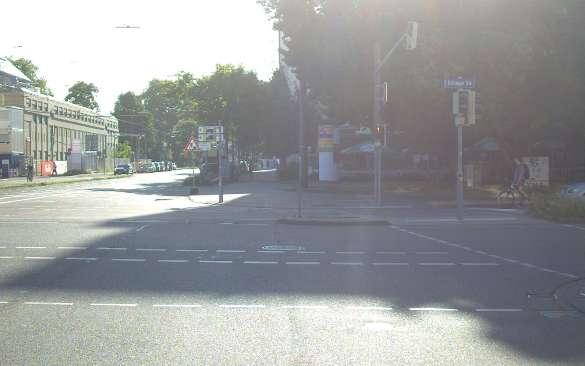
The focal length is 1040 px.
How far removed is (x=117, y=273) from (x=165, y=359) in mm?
6499

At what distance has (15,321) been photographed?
10146 millimetres

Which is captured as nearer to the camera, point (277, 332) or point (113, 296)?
point (277, 332)

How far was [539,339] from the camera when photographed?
9697mm

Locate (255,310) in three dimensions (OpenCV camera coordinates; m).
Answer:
(-0.38, 1.41, 11.32)

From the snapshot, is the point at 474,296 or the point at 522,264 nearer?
the point at 474,296

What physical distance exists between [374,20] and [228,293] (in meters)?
32.9

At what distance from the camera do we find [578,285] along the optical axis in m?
14.0

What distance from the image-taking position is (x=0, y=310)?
10808mm

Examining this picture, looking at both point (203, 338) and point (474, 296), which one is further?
point (474, 296)

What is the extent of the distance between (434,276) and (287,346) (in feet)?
20.3

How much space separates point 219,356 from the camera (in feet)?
28.5

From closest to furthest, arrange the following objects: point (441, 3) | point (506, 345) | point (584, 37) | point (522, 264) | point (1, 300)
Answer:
point (506, 345) → point (1, 300) → point (522, 264) → point (584, 37) → point (441, 3)

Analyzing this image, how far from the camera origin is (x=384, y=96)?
40.6 m

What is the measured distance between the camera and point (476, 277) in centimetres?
1492

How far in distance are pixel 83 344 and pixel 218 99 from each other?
224ft

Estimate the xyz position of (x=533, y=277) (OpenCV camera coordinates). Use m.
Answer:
(3.46, 1.39, 14.85)

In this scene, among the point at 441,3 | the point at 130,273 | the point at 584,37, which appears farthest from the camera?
the point at 441,3

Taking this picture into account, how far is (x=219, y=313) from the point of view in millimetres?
10978

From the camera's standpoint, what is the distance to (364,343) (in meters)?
9.35

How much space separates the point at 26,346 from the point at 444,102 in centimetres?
3598

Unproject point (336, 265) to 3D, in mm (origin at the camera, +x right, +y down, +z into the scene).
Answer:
(717, 1337, 16337)

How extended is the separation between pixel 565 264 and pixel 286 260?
4435mm
